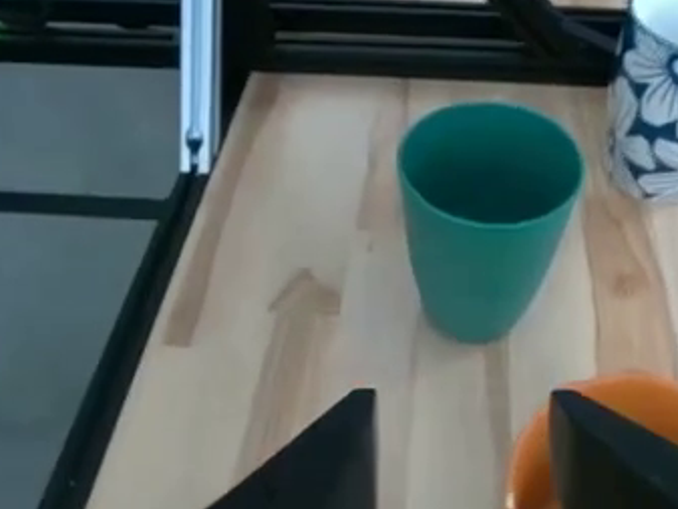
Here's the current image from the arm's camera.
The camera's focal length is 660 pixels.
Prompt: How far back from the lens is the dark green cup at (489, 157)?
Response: 12.1in

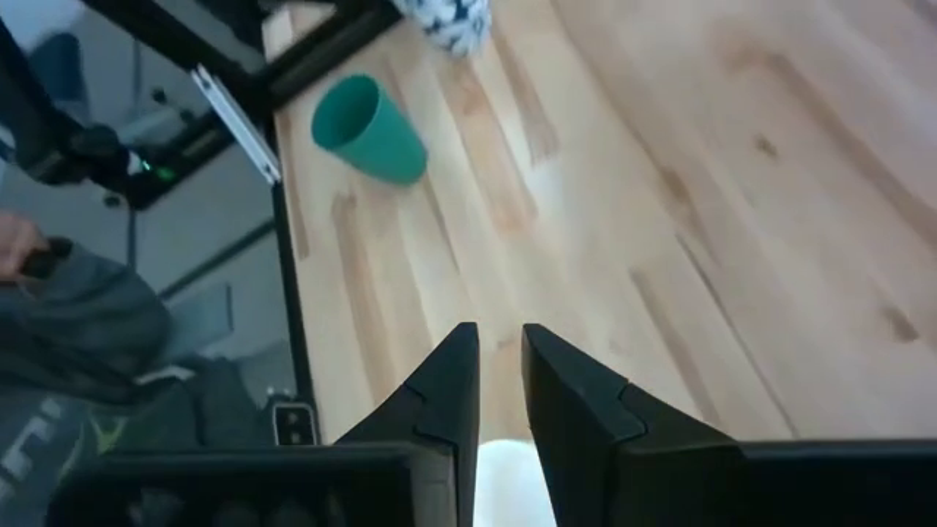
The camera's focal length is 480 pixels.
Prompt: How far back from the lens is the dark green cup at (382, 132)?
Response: 16.2in

